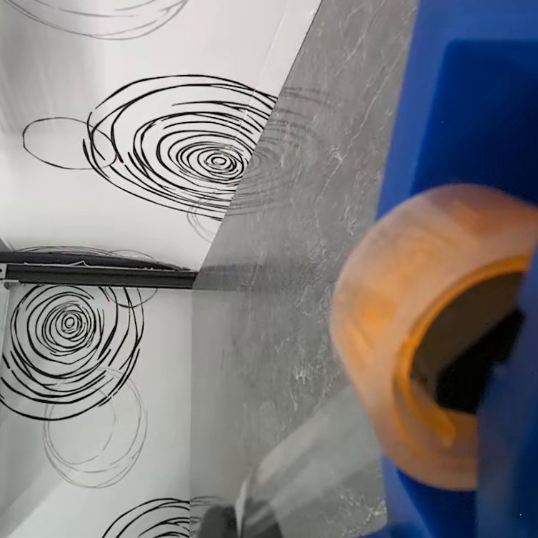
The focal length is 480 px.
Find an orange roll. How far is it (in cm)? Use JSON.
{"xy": [403, 333], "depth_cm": 6.6}
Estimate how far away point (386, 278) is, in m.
0.071
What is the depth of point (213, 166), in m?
0.638
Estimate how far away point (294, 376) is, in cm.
34.3
